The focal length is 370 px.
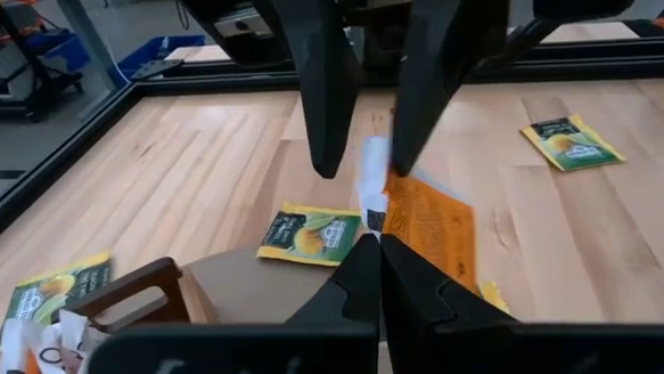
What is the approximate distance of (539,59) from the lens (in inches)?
18.19

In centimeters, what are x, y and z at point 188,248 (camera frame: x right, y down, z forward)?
(-12.4, 5.3, 32.4)

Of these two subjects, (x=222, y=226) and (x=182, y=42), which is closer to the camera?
(x=222, y=226)

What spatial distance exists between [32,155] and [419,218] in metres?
2.589

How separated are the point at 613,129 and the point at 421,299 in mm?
414

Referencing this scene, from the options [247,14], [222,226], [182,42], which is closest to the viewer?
[247,14]

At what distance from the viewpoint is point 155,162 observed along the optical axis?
1.404 feet

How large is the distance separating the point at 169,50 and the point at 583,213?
282.0cm

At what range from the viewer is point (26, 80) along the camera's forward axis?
233.2cm

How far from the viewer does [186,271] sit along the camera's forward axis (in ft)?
0.790

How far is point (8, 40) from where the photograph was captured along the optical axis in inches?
87.94

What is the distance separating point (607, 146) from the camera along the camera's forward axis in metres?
0.344

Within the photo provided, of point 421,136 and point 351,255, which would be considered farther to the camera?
point 421,136

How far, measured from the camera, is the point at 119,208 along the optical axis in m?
0.375

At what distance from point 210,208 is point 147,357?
0.337 m

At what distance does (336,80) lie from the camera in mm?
137

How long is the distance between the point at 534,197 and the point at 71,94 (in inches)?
123.10

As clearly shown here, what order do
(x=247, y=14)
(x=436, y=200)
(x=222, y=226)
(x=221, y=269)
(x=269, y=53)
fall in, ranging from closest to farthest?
1. (x=436, y=200)
2. (x=247, y=14)
3. (x=269, y=53)
4. (x=221, y=269)
5. (x=222, y=226)

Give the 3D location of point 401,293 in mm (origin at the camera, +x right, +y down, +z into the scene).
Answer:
(14, 21, 74)

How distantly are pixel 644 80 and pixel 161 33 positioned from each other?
129.03 inches

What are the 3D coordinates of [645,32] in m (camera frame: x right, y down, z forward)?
(0.413, -0.204, 0.467)

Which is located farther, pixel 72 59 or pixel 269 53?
pixel 72 59

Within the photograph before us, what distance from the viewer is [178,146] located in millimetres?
447
